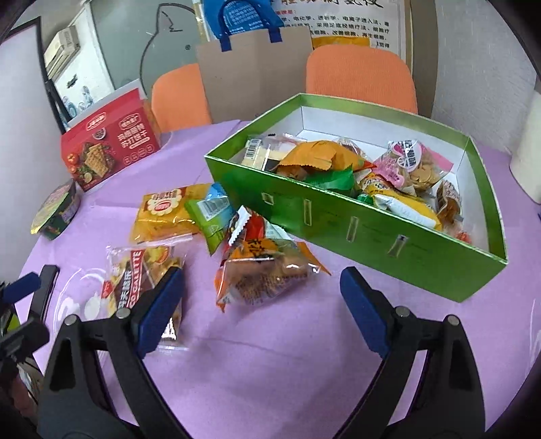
Question: In this image, which is closer: the point at (x=440, y=242) or the point at (x=336, y=132)?
Answer: The point at (x=440, y=242) is the nearer one.

Question: distance the point at (x=223, y=340) and the orange packet at (x=260, y=273)
Round it.
Answer: About 6 centimeters apart.

Question: Q: distance between the point at (x=241, y=262) and the point at (x=336, y=132)? Round it.
Answer: I get 26 centimeters.

Question: Give the depth of the orange packet at (x=260, y=273) relative to the camera. Round it.
Answer: 13 centimeters or so.

Question: I'd like the distance from the camera to the point at (x=304, y=299). Round it.
Answer: I'd say 15 centimeters.

